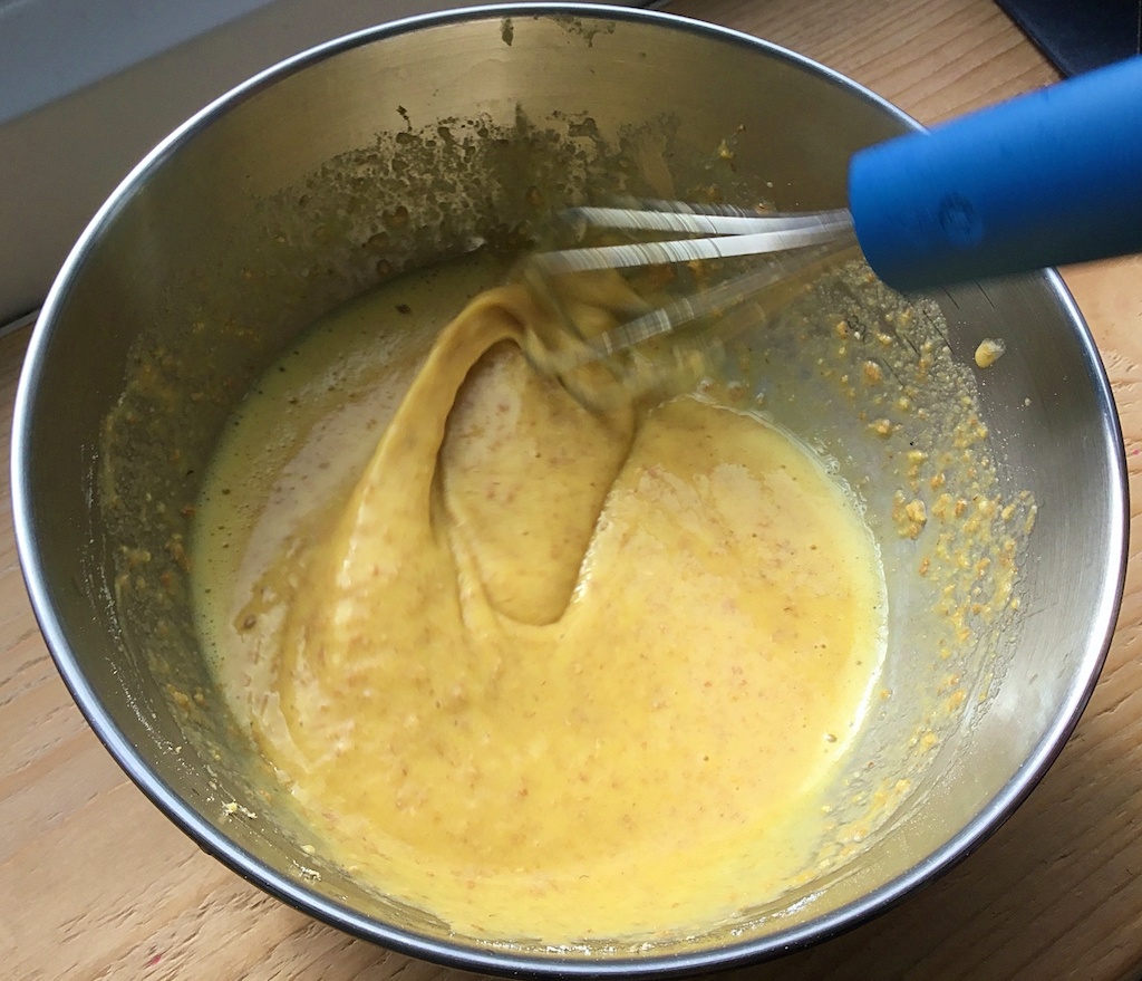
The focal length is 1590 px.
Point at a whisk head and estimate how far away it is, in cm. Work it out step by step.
Position in the image: (665, 290)
Opposite edges: (525, 336), (850, 231)
Size in the image = √((850 − 525)² + (336 − 231)²) = 342 px
True size ≈ 7.6 cm
Distance from the camera = focal length × true size / size in the image = 1590 × 7.6 / 342 = 35.3 cm
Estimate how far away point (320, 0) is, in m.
0.339
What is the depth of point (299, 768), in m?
0.315
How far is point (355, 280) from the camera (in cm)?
36.0
